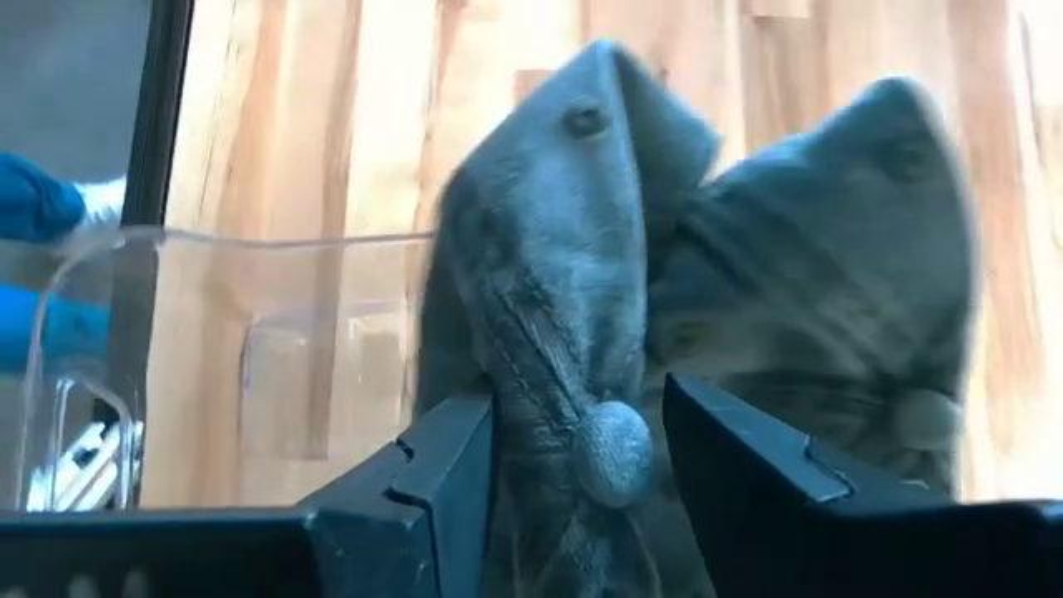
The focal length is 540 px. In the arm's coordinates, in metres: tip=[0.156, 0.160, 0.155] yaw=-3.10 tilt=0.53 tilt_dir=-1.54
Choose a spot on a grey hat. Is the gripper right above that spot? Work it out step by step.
Grey hat: pixel (698, 283)
Where the gripper would land: (593, 391)
Gap right in the image ≈ 0.029 m
Gap up in the image ≈ 0.027 m
Image right, in the arm's axes = (cos(yaw), sin(yaw)) = (cos(-3.10), sin(-3.10)) = (-0.999, -0.042)
Image up, in the arm's axes = (-sin(yaw), cos(yaw)) = (0.042, -0.999)
Move = gap right · image right + gap up · image up = 0.029 · (-0.999, -0.042) + 0.027 · (0.042, -0.999) = (-0.028, -0.028) m
Target = tip + move = (0.156, 0.160) + (-0.028, -0.028) = (0.128, 0.132) m
Length of the move = √((-0.028)² + (-0.028)²) = 0.040 m
Lined up (within 0.02 m)? 0.040 ≥ 0.02, so no
